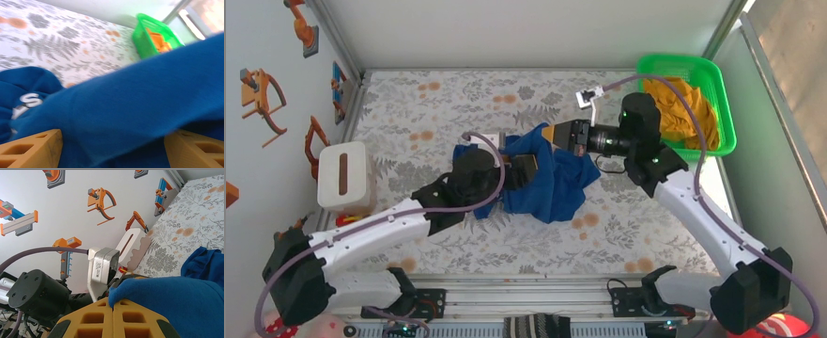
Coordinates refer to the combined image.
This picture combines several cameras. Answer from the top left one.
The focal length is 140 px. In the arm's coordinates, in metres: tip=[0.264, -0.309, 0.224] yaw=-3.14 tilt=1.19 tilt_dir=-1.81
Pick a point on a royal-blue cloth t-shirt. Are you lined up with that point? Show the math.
Royal-blue cloth t-shirt: at (132, 105)
Spot straight below the gripper: (113, 135)
Error right in the image ≈ -0.007 m, after correcting for the viewing angle (in raw pixels, the point is right of the landing spot)
Error up in the image ≈ 0.005 m
Image right, in the arm's axes = (cos(yaw), sin(yaw)) = (cos(-3.14), sin(-3.14)) = (-1.000, -0.002)
Image up, in the arm's axes = (-sin(yaw), cos(yaw)) = (0.002, -1.000)
Move = error right × image right + error up × image up = -0.007 × (-1.000, -0.002) + 0.005 × (0.002, -1.000) = (0.007, -0.005) m
New position = tip + move = (0.264, -0.309) + (0.007, -0.005) = (0.271, -0.314) m
Length of the move = √(0.007² + (-0.005)²) = 0.009 m
Lined up (within 0.02 m)? 0.009 < 0.02, so yes
